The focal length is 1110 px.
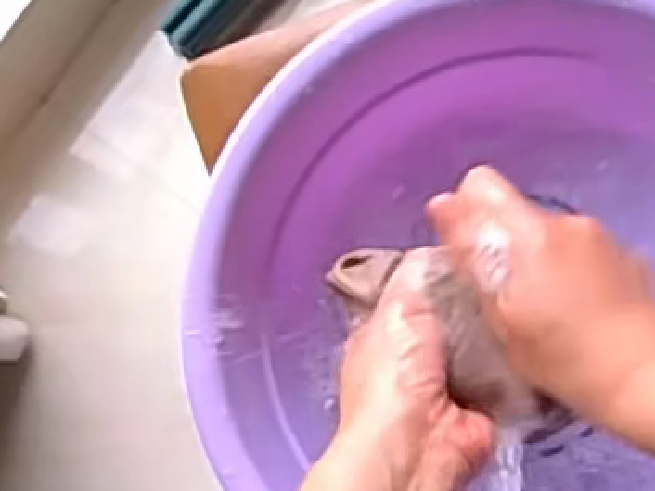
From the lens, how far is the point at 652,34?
0.54 metres

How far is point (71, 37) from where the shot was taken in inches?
58.97

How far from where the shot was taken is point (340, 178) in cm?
60.1

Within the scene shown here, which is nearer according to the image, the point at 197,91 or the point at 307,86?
the point at 307,86

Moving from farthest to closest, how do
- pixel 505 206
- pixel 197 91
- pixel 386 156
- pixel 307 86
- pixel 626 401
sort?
pixel 197 91 > pixel 386 156 > pixel 307 86 > pixel 505 206 > pixel 626 401

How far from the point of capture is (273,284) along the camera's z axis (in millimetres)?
591

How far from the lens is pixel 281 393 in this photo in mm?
587

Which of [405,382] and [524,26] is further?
[524,26]

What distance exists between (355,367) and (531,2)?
20.0cm

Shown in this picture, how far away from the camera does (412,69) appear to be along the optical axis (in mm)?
571

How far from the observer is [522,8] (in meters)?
0.55

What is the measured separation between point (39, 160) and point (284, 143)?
1.06 meters

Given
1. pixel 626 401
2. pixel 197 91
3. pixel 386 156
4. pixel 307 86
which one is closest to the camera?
pixel 626 401

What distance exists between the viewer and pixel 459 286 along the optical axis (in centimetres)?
50.3

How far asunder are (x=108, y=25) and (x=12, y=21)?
5.54 inches

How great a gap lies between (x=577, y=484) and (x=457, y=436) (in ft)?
0.52

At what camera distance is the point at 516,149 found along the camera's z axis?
62.1 centimetres

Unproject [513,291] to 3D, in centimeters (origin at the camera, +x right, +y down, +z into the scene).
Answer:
(8.1, 2.0, 48.0)

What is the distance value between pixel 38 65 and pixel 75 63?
0.183 ft

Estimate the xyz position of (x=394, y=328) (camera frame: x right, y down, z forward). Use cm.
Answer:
(3.0, 3.7, 49.7)

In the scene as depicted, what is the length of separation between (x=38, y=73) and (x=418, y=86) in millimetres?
1004

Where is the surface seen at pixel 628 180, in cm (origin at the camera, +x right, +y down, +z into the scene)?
(16.7, -3.6, 61.1)

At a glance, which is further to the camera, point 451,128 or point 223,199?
point 451,128
